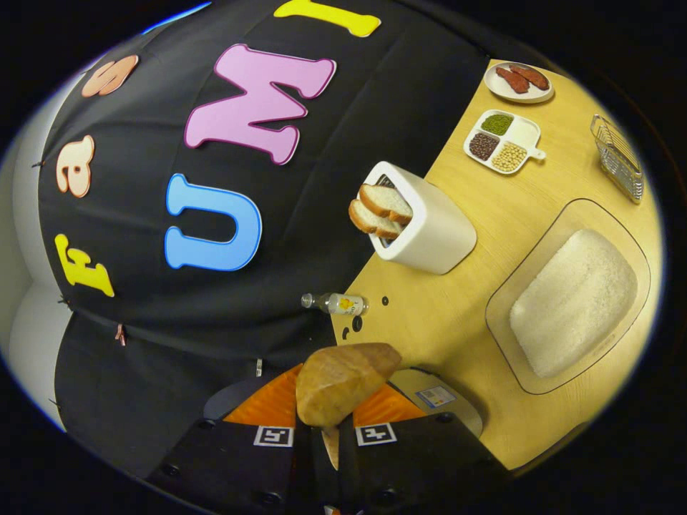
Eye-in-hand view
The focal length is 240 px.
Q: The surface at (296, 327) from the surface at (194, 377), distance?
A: I'd say 61.8 centimeters.
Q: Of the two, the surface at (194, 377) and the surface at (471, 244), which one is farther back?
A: The surface at (194, 377), by depth.
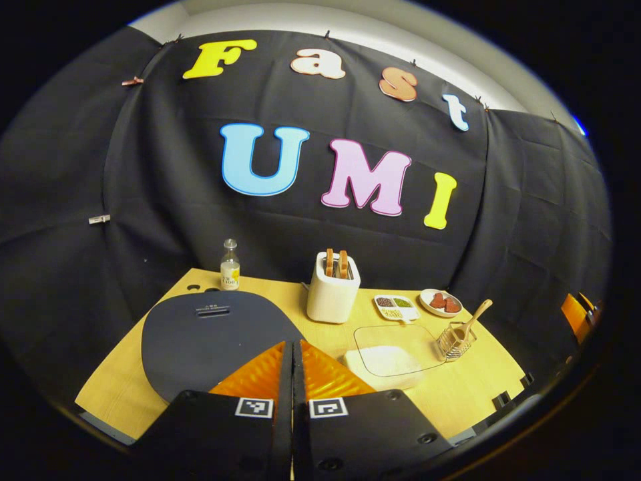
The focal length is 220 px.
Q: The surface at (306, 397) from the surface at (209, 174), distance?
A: I'd say 79.1 centimeters.
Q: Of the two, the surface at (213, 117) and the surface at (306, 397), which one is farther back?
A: The surface at (213, 117), by depth.
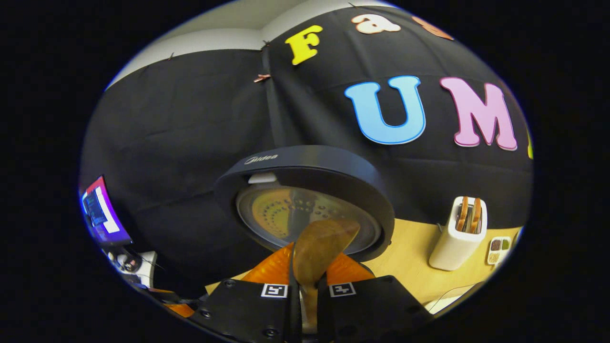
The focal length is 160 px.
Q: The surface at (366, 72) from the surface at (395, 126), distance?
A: I'd say 32.6 centimeters.
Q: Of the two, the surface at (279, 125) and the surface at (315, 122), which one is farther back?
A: The surface at (279, 125), by depth.
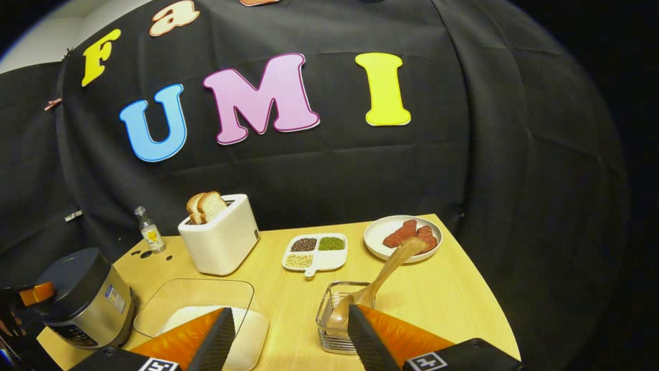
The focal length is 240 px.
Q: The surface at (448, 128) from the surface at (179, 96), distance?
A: I'd say 101.7 centimeters.
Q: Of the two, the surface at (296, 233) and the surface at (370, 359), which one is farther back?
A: The surface at (296, 233), by depth.
